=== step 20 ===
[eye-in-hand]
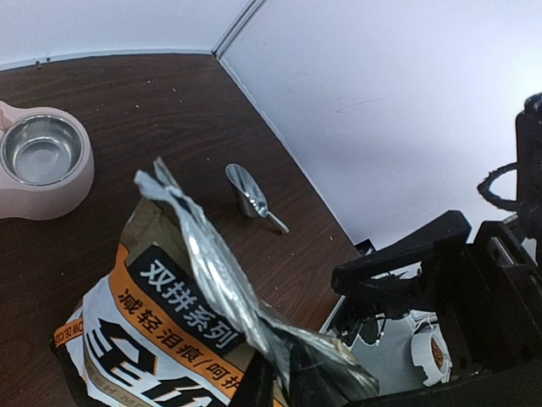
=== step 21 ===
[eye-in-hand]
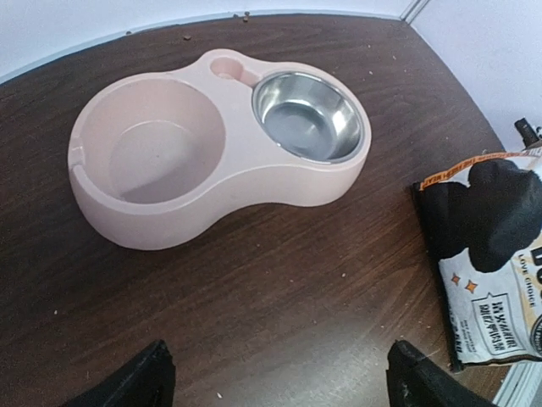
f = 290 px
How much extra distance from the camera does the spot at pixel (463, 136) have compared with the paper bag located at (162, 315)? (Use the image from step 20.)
42.7cm

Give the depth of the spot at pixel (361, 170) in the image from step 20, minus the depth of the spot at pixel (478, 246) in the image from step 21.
45.7cm

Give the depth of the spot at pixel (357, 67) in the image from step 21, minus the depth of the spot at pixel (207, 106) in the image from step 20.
-19.0cm

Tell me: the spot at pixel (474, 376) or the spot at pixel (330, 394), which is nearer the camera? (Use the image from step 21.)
the spot at pixel (330, 394)

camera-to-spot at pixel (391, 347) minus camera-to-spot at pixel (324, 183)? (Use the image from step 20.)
-13.6cm

